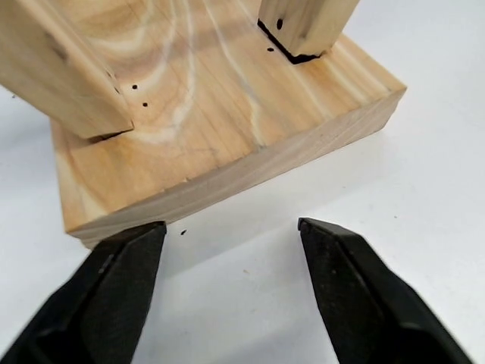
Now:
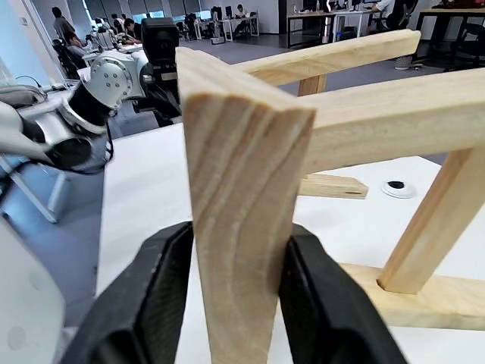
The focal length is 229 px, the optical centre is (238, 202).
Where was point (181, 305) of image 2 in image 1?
on the gripper
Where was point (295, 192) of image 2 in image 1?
moved
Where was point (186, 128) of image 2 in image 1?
moved
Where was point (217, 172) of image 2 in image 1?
moved
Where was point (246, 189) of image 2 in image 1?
moved
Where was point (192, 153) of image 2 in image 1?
moved
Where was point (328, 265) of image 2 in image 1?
on the gripper
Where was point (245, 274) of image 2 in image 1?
moved
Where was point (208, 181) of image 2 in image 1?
moved
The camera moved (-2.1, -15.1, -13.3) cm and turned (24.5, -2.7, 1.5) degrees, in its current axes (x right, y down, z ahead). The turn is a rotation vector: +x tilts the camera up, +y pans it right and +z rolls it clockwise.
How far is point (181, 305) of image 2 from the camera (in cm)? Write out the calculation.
Same point in image 1: it moves with the camera, so can't triangulate
Depth by eye ≈ 8.0 cm
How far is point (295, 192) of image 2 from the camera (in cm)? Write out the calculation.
Same point in image 1: it moved, so can't triangulate
Depth by eye ≈ 6.8 cm
